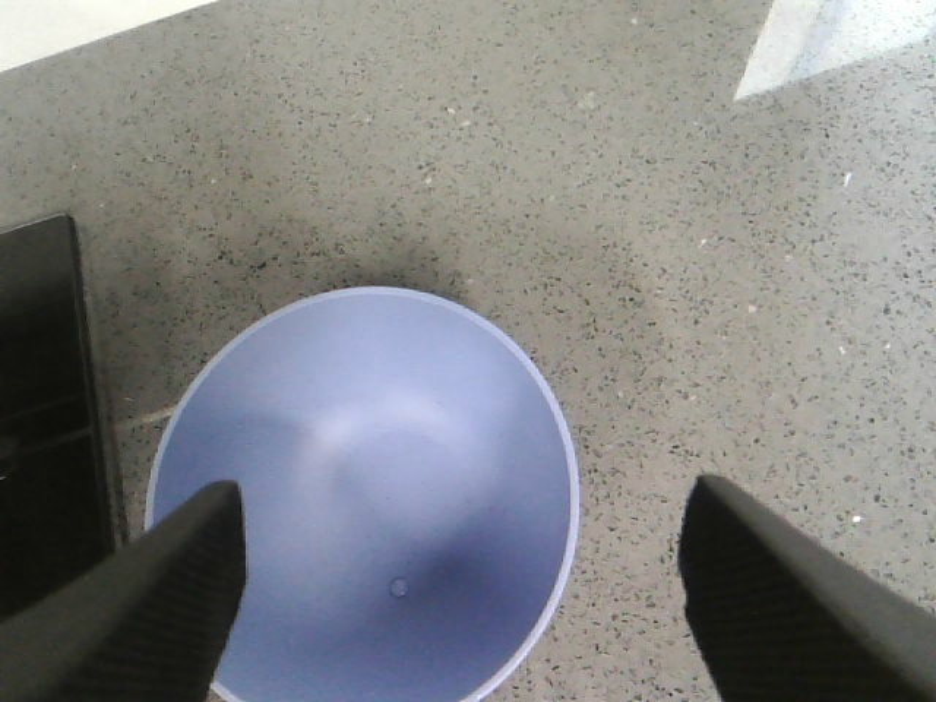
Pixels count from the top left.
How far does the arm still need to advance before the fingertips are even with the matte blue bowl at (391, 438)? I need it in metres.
0.184
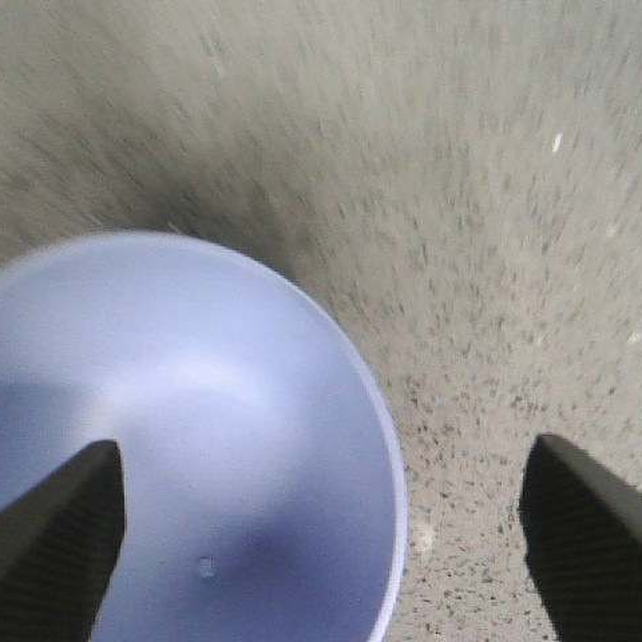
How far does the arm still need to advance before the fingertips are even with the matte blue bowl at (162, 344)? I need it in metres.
0.124
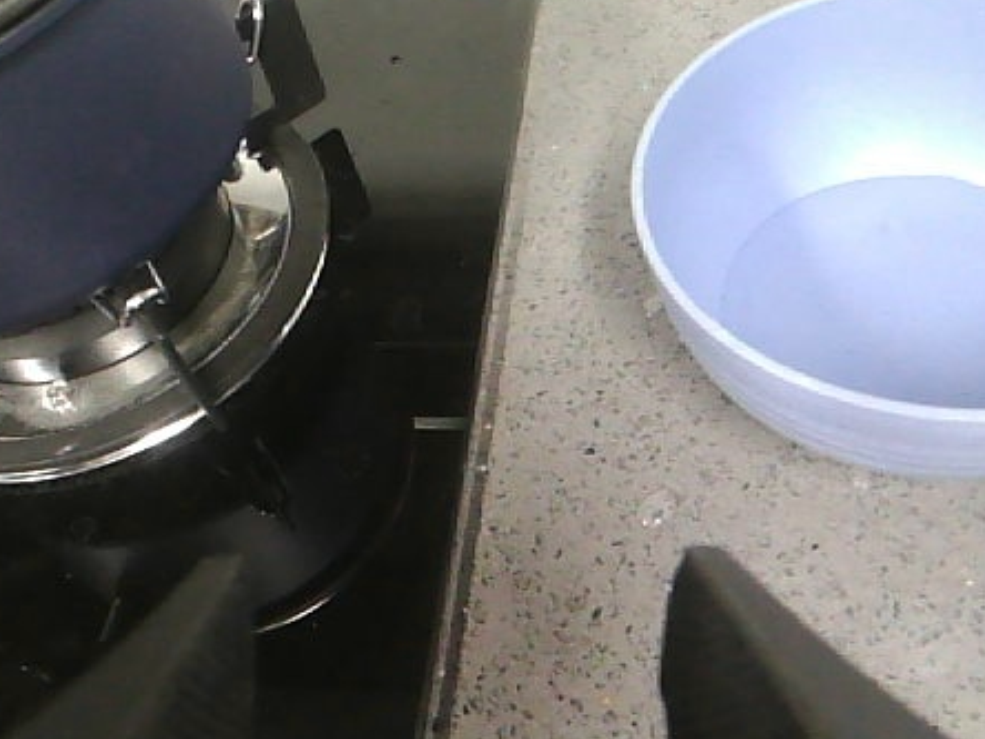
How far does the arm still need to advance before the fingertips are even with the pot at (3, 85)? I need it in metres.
0.156
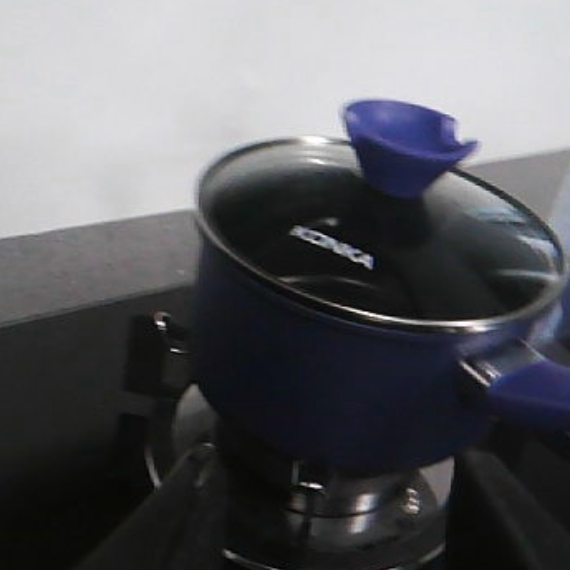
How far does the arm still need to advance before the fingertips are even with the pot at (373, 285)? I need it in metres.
0.185
